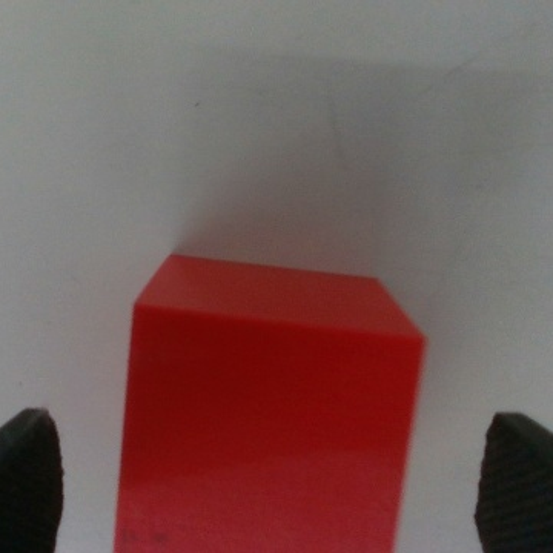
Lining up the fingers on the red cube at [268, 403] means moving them 0.0 in left and 0.3 in up.
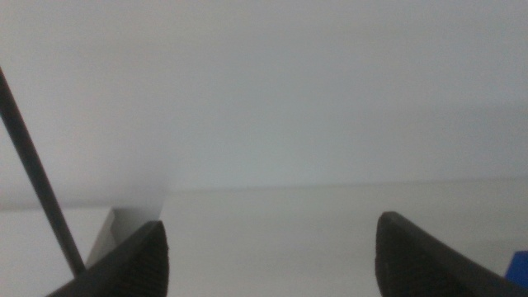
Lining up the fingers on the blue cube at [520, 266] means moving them 10.7 in right and 7.4 in down.
